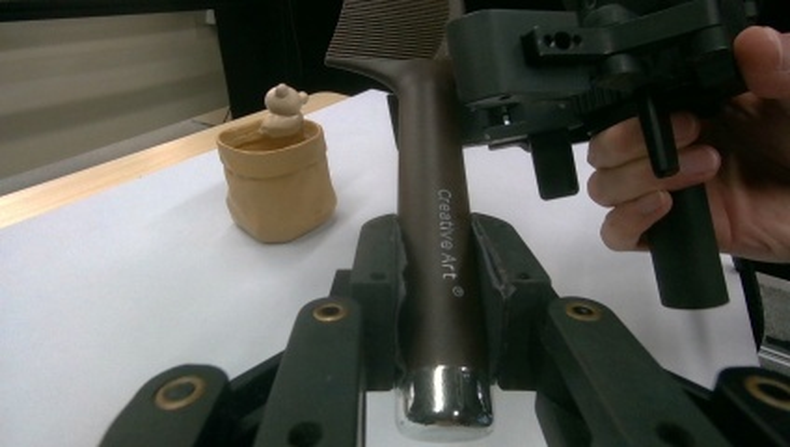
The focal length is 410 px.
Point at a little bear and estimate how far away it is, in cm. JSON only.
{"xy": [284, 105], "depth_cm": 30.6}
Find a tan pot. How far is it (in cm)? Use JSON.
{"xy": [278, 181], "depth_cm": 28.3}
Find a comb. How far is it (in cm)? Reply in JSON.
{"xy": [429, 187], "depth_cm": 8.7}
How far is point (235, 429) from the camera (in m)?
0.060
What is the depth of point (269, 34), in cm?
124.6
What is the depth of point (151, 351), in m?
0.224
